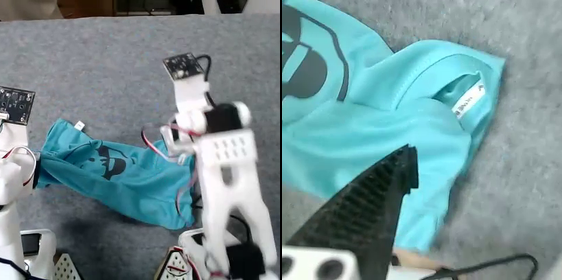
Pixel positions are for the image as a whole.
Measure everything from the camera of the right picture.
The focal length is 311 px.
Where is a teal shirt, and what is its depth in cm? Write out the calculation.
Position in the image: (358, 122)
Opposite edges: (290, 185), (360, 23)
Span in the image = sqrt((360 - 290)^2 + (185 - 23)^2) = 176 px
Real span: about 13.7 cm
Depth = focal length * real span / span in the image = 311 * 13.7 / 176 = 24.2 cm
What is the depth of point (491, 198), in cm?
25.5
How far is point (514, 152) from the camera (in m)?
0.247
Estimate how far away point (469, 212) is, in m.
0.258
